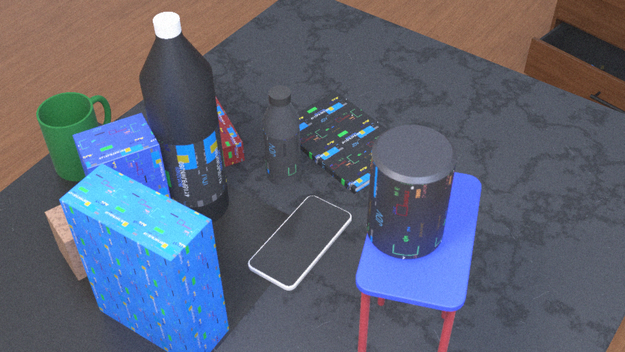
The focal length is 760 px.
**Question:** Is it more than 30 centimetres from the camera to the can at (x=409, y=191)?
**Answer:** yes

**Question:** How far does the bottle at (x=185, y=119) sit from the can at (x=409, y=191) in centimeters? Digits only.
**Answer:** 36.8

**Question:** What's the z-distance of the box at (x=148, y=260) from the camera in centimeters? Digits only.
**Answer:** 77.6

**Question:** Is the bottle at (x=185, y=119) less than 44 centimetres away from where the picture was taken?
**Answer:** no

**Question:** How much distance separates the camera from pixel (x=189, y=262) in centimeters? Digits only.
**Answer:** 78.0

**Question:** Depth estimate for the mug at (x=62, y=137), please. Give it in centimeters. Digits only.
**Answer:** 105.2

**Question:** Which object has the greater depth, pixel (x=397, y=41) or pixel (x=112, y=185)?
**Answer:** pixel (x=397, y=41)

